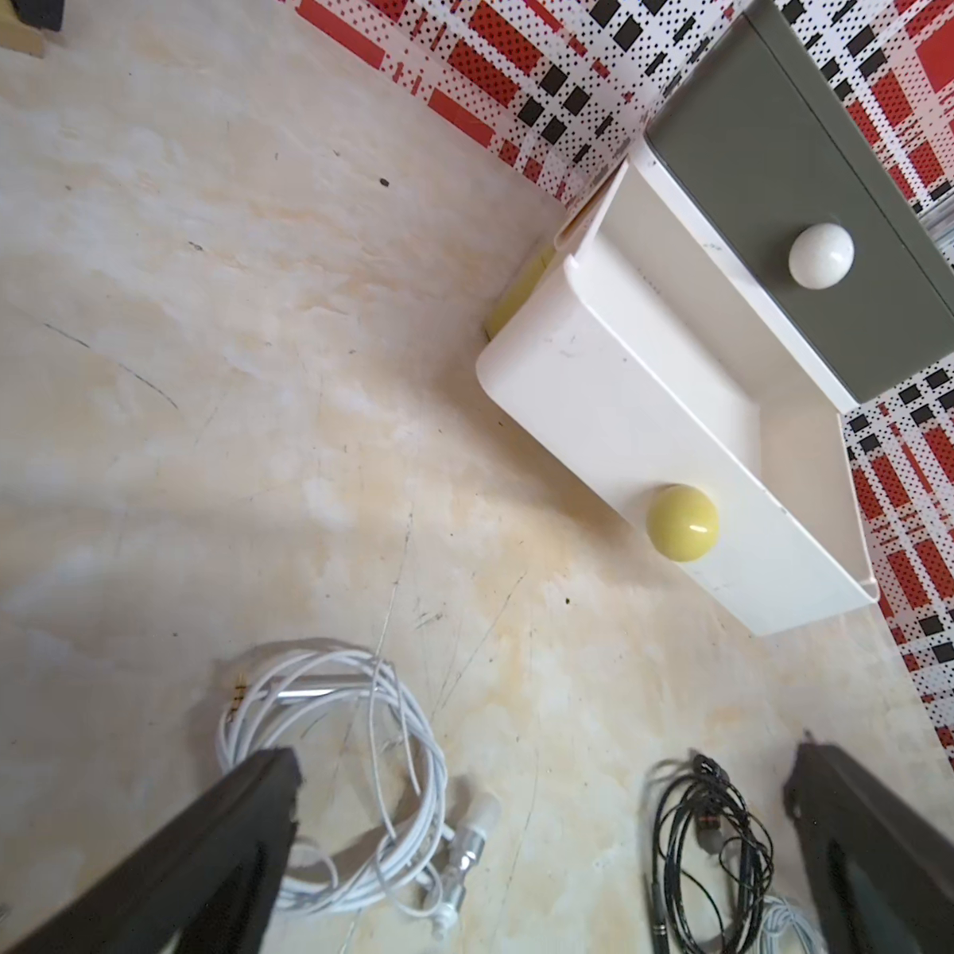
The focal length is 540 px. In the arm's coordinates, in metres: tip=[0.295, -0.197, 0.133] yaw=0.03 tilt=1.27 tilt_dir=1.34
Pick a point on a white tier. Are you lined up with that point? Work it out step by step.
White tier: pixel (599, 396)
Going straight down, the gripper lands at: (292, 853)
Offset right in the picture: about 0.037 m
Offset up in the picture: about 0.129 m
Picture right, in the arm's axes = (cos(yaw), sin(yaw)) = (cos(0.03), sin(0.03)) = (1.000, 0.030)
Picture up, in the arm's axes = (-sin(yaw), cos(yaw)) = (-0.030, 1.000)
Move = offset right * picture right + offset up * picture up = 0.037 * (1.000, 0.030) + 0.129 * (-0.030, 1.000) = (0.033, 0.130) m
Goal = tip + move = (0.295, -0.197) + (0.033, 0.130) = (0.328, -0.067) m
Distance to move = sqrt(0.033^2 + 0.130^2) = 0.134 m
Lined up (within 0.02 m)? 0.134 >= 0.02, so no
